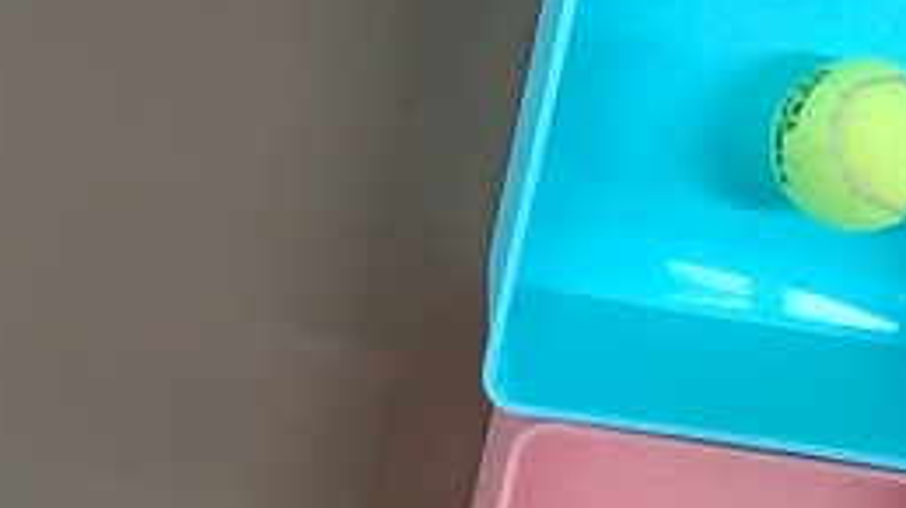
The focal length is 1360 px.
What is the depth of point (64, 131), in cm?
54.9
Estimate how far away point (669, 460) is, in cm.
59.6
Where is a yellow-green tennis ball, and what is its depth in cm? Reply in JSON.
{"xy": [855, 141], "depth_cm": 49.7}
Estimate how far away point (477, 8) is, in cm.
53.8
